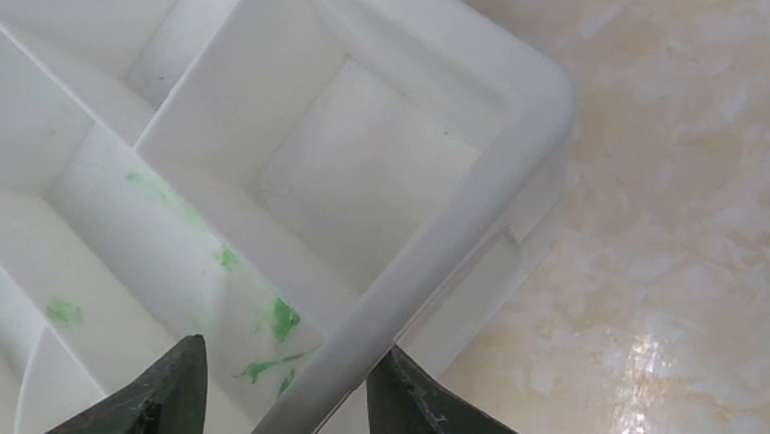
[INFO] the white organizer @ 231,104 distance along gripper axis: 8.5cm
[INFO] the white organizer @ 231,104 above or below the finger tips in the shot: Above
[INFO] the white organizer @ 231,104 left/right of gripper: Left
